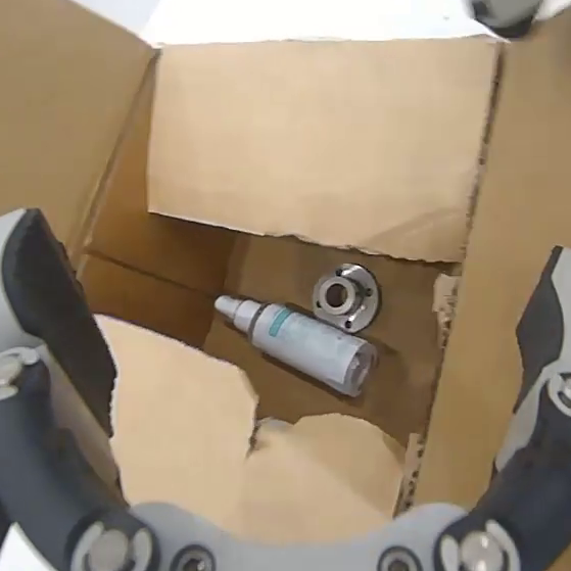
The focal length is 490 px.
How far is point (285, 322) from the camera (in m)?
0.37
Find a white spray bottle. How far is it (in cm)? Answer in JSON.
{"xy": [298, 336], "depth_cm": 36.3}
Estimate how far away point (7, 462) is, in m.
0.07
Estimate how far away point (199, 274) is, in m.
0.42
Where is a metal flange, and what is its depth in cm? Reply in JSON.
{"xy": [344, 296], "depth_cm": 38.3}
